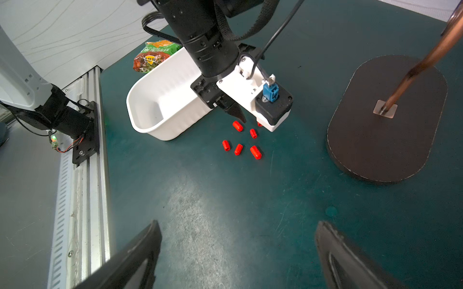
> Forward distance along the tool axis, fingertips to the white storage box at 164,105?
364 mm
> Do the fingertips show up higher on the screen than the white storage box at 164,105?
no
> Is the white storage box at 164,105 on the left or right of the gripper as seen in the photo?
left
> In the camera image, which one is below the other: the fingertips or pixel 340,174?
the fingertips
